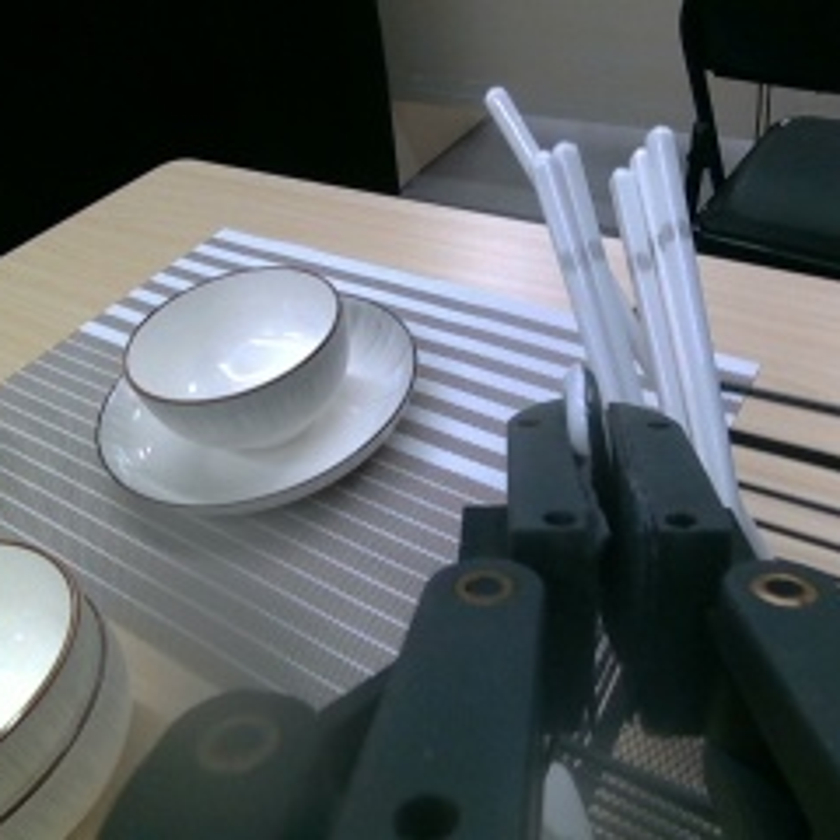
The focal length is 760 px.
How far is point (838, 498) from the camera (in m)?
0.374
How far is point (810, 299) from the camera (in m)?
0.492
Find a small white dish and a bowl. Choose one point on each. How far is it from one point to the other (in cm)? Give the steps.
Small white dish: pixel (208, 481), depth ≈ 41.5 cm
Bowl: pixel (236, 355), depth ≈ 43.6 cm
Offset across the image ≈ 7.1 cm
Depth offset = 43.6 - 41.5 = 2.1 cm
Straight-line distance = √(offset across the image² + depth offset²) = √(7.1² + 2.1²) = 7.4 cm
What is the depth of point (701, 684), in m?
0.079
